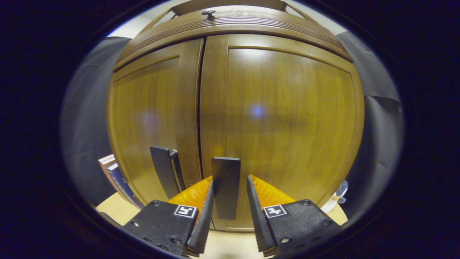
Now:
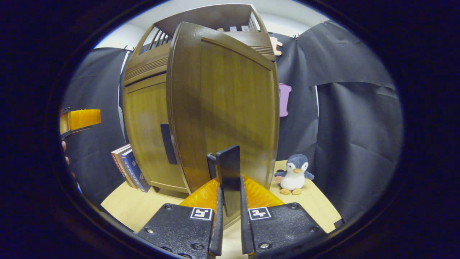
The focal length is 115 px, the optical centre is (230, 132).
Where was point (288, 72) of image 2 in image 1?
hidden
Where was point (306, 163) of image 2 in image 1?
moved
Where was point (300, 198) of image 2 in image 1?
hidden
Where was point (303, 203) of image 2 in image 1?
hidden
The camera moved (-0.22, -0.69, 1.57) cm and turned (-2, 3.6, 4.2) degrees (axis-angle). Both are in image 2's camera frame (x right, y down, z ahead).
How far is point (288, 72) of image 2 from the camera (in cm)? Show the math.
In image 1: hidden, so can't triangulate
Estimated depth ≈ 66.6 cm
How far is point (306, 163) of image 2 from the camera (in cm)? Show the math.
In image 1: it moved, so can't triangulate
Estimated depth ≈ 31.9 cm
